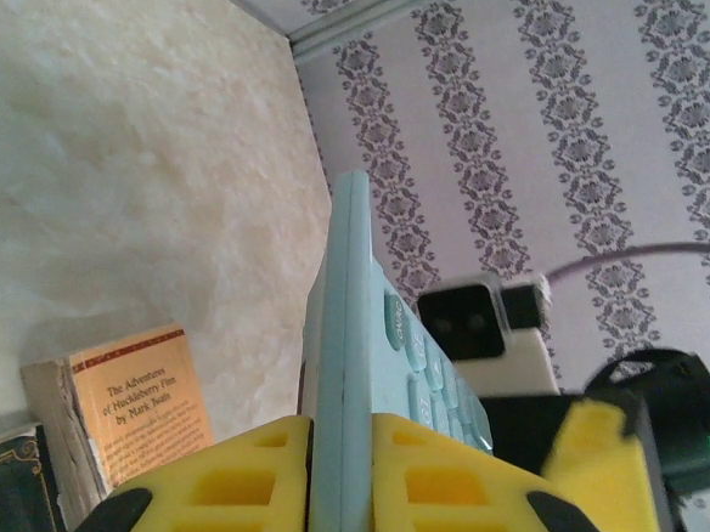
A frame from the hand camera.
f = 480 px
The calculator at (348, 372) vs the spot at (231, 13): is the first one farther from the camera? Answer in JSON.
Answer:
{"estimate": false}
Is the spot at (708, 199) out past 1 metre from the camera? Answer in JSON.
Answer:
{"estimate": false}
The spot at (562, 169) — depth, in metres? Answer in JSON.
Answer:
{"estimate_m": 0.673}
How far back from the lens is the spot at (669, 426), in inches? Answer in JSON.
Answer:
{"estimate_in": 10.1}
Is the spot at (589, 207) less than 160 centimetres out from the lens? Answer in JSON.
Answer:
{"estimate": true}
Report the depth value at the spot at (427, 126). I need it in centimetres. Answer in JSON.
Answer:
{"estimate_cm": 72.8}
